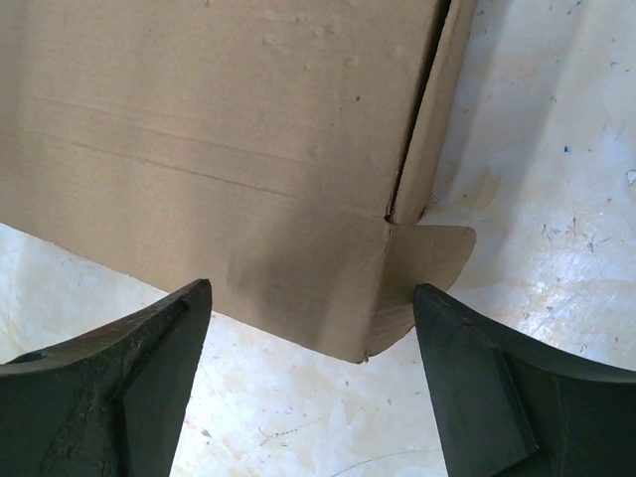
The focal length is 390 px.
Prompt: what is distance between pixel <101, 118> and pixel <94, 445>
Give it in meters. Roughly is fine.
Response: That's roughly 0.14 m.

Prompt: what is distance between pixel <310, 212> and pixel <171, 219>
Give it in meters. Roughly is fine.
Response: That's roughly 0.06 m.

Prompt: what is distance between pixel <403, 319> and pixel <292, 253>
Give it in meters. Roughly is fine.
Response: That's roughly 0.05 m.

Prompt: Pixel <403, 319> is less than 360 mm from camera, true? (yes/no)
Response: Yes

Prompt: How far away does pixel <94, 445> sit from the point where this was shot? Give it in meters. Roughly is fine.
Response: Roughly 0.07 m.

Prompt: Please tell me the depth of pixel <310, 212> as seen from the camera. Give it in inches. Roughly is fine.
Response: Around 5 in.

